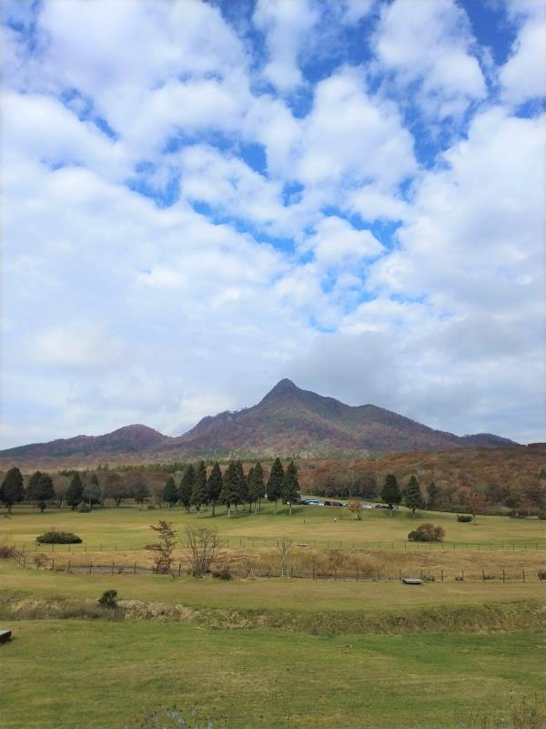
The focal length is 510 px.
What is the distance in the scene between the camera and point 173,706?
1634 cm

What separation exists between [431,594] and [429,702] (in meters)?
20.9

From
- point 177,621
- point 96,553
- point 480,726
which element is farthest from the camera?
point 96,553

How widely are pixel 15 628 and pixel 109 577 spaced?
667 inches

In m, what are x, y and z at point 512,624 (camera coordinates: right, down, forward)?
(14.70, 15.93, 31.25)

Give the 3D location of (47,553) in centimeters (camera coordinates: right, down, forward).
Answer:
(-2453, 2056, 5550)

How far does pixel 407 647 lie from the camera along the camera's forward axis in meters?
25.0

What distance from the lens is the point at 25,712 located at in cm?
1584

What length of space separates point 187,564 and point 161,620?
62.9 feet

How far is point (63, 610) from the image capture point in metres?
31.0

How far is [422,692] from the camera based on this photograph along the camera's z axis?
18047 millimetres

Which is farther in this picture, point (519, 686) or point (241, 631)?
point (241, 631)

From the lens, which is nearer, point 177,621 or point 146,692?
point 146,692

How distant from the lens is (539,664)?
872 inches

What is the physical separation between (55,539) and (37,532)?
18700 millimetres

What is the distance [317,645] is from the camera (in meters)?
24.6

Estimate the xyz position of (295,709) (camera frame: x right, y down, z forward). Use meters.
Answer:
(0.72, 11.07, 16.38)

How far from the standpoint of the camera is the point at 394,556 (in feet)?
177

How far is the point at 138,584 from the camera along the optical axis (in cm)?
3894

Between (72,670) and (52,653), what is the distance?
9.12 feet

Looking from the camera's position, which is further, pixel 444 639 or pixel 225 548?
pixel 225 548

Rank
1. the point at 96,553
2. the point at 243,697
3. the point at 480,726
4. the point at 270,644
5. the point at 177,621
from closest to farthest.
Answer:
the point at 480,726 < the point at 243,697 < the point at 270,644 < the point at 177,621 < the point at 96,553

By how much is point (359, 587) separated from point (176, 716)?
2613cm
